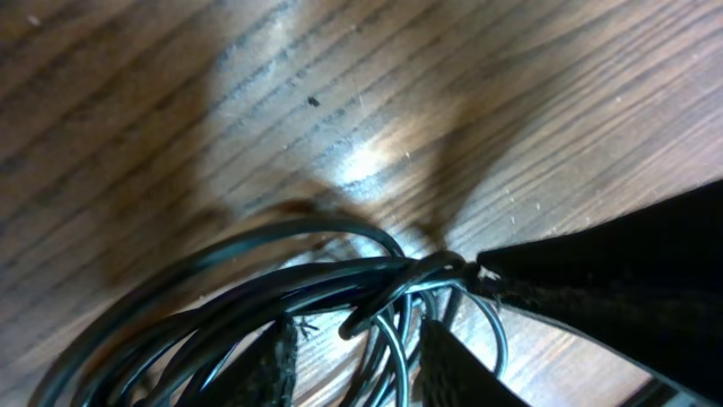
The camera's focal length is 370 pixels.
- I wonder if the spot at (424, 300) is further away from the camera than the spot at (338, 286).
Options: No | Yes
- Yes
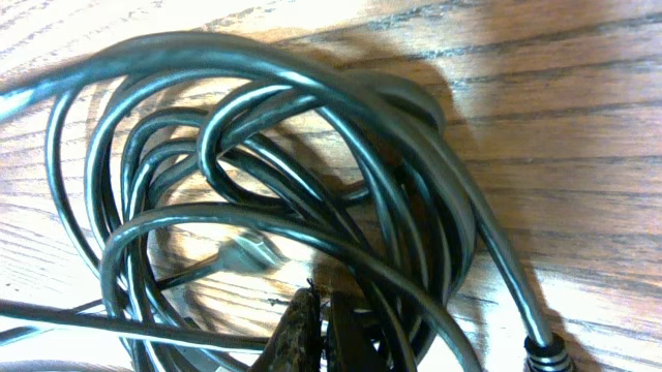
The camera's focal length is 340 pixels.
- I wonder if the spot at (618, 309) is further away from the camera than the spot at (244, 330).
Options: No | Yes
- No
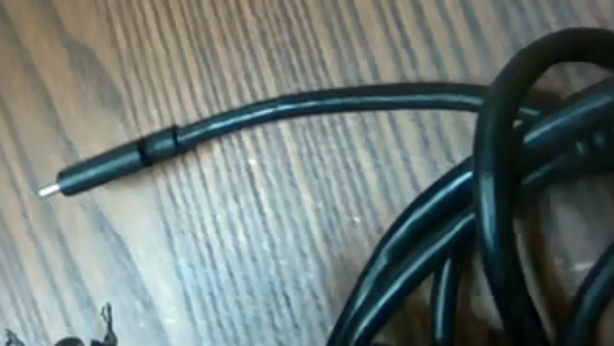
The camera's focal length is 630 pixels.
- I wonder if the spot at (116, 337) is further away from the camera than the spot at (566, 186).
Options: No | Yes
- Yes
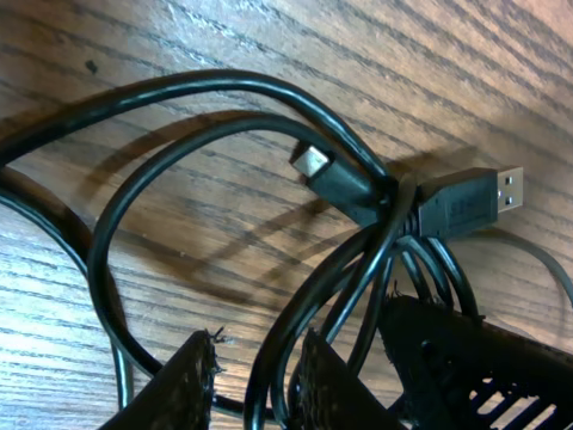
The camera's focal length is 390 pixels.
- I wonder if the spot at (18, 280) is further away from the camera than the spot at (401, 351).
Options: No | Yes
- No
